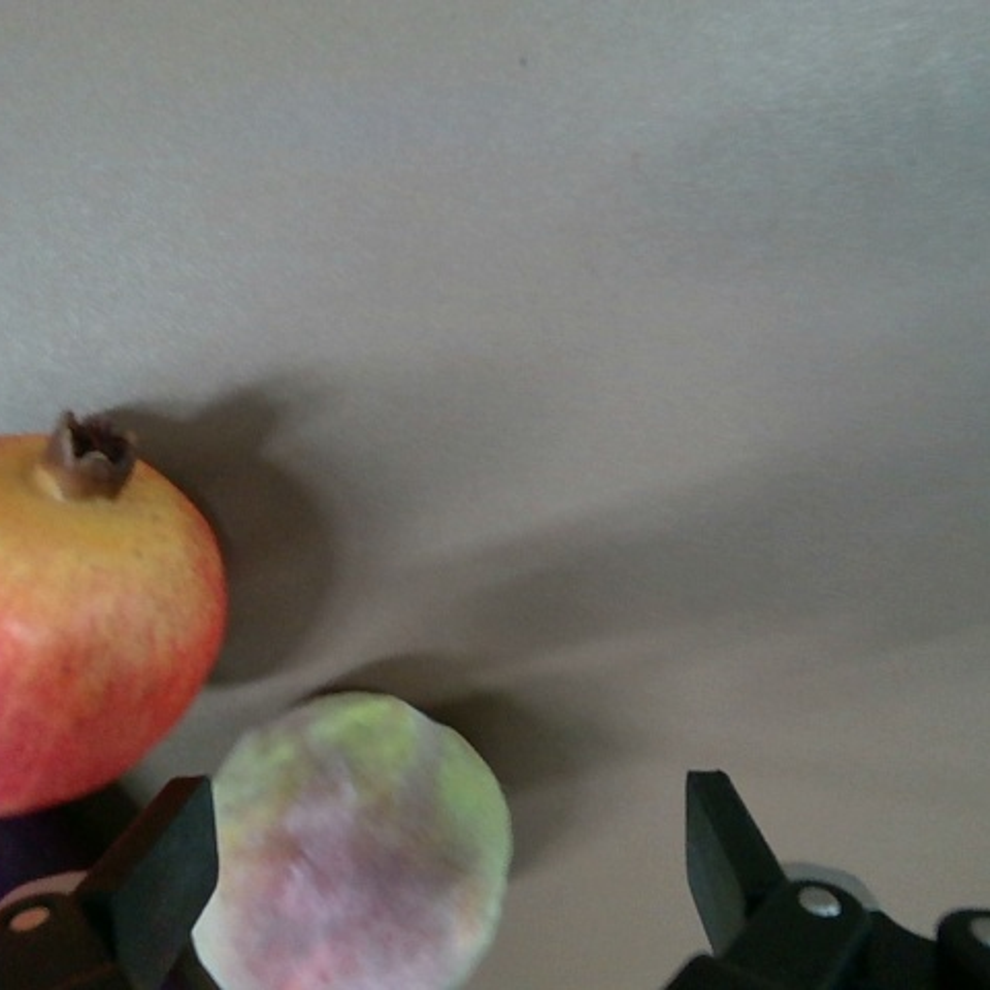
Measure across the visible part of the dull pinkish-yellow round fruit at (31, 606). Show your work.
Real size ≈ 7.4 cm
Edge pixels: (31, 436), (31, 809)
Size in pixels = 809 − 436 = 373 px
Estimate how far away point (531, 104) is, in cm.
17.3
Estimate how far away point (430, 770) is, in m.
0.18
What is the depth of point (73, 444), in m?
0.15
